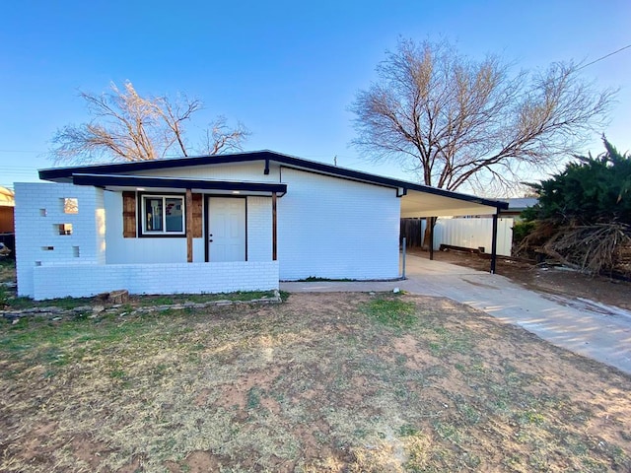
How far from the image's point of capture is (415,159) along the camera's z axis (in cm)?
1672

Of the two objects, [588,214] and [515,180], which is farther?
[515,180]

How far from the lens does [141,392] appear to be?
104 inches

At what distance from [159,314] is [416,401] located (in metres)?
4.06

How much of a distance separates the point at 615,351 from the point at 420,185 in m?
4.91

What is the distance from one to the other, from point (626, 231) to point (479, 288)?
406 centimetres

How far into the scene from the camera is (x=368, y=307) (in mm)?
5441

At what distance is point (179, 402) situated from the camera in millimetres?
2516

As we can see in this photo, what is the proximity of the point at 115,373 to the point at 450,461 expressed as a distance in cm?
304

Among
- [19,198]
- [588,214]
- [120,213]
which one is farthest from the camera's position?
[588,214]

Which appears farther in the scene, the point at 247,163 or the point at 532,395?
the point at 247,163

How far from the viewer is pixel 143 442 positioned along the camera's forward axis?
6.70ft

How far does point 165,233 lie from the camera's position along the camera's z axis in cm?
741

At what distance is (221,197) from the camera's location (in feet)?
24.9

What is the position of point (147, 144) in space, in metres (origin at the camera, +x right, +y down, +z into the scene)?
(-10.73, -5.88, 18.94)

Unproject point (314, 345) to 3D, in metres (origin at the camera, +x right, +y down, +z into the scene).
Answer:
(-0.02, 1.38, 3.76)

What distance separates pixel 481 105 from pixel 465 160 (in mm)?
2605

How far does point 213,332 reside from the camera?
4.12 meters

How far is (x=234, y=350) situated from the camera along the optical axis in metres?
3.58

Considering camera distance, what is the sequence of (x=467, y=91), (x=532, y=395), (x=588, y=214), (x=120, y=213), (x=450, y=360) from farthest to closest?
(x=467, y=91) → (x=588, y=214) → (x=120, y=213) → (x=450, y=360) → (x=532, y=395)

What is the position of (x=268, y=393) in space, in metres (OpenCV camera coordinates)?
(-0.42, 1.42, 2.69)

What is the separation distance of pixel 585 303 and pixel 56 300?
10.3m
